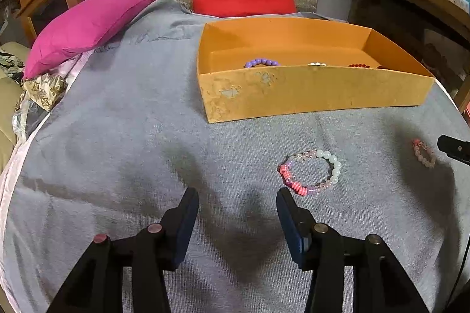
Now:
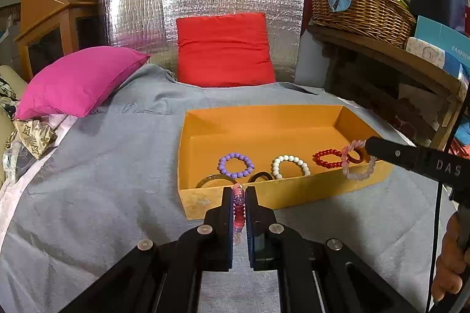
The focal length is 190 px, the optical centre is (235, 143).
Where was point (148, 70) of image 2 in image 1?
[161, 3]
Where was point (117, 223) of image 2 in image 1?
[126, 140]
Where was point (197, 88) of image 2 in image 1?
[214, 17]
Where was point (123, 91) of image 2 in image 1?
[136, 25]
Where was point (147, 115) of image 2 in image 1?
[162, 41]
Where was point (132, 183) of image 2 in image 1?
[145, 98]
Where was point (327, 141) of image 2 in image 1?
[359, 58]
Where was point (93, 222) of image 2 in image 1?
[98, 146]
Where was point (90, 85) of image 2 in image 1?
[99, 19]
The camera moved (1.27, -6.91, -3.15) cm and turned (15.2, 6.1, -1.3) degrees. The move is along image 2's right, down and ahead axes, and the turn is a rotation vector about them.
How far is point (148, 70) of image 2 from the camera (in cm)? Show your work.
In image 1: (161, 3)
Lens distortion: too large to triangulate
Depth by eye ≈ 51.8 cm
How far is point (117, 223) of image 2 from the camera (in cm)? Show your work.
In image 1: (126, 140)
Lens distortion: too large to triangulate
Depth by eye ≈ 21.7 cm
